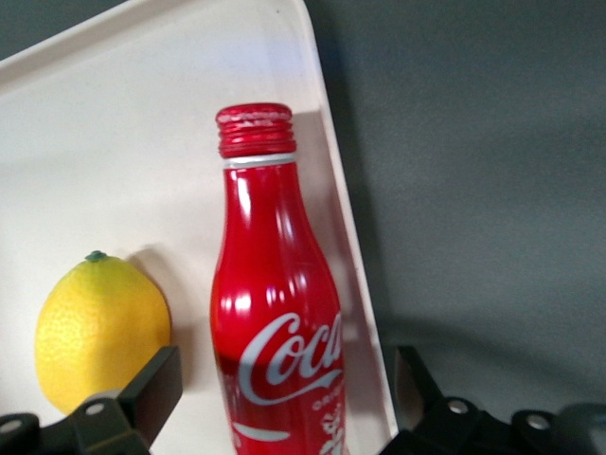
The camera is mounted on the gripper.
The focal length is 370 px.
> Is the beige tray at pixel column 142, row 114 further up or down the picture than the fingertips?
up
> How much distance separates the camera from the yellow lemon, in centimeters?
15.6
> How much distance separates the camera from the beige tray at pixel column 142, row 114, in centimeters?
18.2
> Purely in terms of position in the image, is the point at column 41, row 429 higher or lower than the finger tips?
lower
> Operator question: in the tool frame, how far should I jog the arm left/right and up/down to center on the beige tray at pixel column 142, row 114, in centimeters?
left 7.3 / up 10.6
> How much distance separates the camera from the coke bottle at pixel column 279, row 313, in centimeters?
12.6
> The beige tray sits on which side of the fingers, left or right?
left
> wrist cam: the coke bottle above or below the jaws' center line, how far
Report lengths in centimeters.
up 2.8
